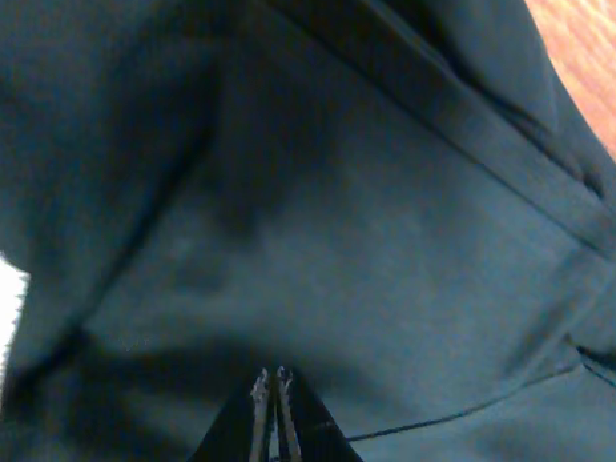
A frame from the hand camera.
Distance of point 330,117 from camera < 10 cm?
No
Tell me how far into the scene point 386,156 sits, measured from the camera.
That's 15.9 cm.
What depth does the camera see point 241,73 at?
The depth is 13.5 cm.
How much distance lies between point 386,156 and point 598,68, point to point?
Best guess: 9.6 cm.
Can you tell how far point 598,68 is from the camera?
17.9 cm, roughly.
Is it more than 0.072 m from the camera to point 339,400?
Yes
